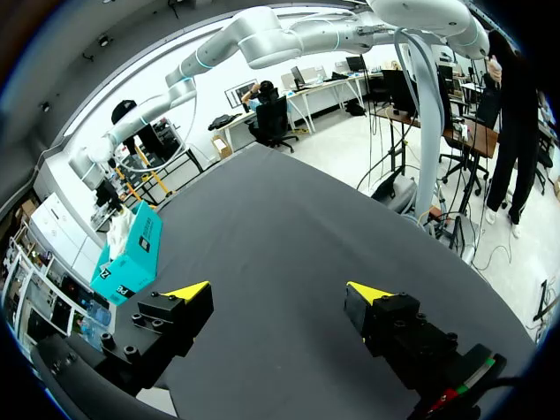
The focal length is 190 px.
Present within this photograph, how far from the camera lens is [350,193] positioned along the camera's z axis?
48.6 cm

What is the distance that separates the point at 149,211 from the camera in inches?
28.78

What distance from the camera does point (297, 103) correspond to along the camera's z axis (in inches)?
122.45

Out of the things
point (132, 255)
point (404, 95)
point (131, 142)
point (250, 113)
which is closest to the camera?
point (132, 255)

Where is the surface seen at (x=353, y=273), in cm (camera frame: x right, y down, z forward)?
(14.1, 12.0, 32.2)

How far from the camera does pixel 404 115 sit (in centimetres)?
82.1

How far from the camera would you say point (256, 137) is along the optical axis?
293.2cm

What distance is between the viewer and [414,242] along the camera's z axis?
12.10 inches

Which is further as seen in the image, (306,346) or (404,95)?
(404,95)

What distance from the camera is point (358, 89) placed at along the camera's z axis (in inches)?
125.20

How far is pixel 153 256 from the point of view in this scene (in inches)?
22.47

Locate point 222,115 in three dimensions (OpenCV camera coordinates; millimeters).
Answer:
(-990, -1632, 2812)

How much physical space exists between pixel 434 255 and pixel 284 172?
56.1cm

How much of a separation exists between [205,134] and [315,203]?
3.02 meters

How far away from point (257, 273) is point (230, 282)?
7.1 centimetres

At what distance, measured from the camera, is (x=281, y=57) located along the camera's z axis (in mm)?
347

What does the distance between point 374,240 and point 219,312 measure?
0.37 m

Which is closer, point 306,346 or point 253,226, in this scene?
point 306,346

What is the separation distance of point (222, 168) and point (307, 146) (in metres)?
1.96

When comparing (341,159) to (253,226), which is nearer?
(253,226)

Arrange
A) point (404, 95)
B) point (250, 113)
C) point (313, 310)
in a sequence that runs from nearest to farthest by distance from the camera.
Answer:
point (313, 310)
point (404, 95)
point (250, 113)

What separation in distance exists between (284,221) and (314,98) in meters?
3.81

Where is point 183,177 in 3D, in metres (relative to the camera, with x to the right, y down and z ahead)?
(-1.813, -0.623, 3.139)
